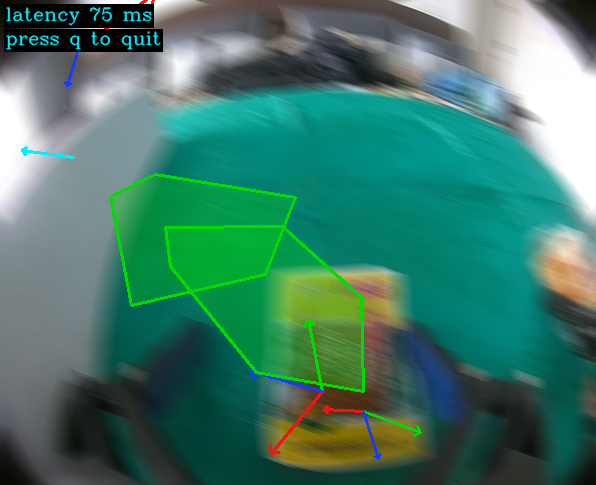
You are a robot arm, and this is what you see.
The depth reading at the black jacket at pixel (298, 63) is 655 millimeters.
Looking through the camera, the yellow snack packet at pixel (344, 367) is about 97 millimeters away.
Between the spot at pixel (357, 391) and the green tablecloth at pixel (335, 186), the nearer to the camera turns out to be the spot at pixel (357, 391).
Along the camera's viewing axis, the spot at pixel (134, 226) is 159 millimeters out.
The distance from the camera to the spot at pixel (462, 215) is 162 millimeters.
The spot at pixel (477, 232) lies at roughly 151 millimeters from the camera.
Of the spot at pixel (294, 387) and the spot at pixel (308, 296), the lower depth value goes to the spot at pixel (294, 387).
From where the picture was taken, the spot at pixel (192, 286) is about 127 millimeters away.
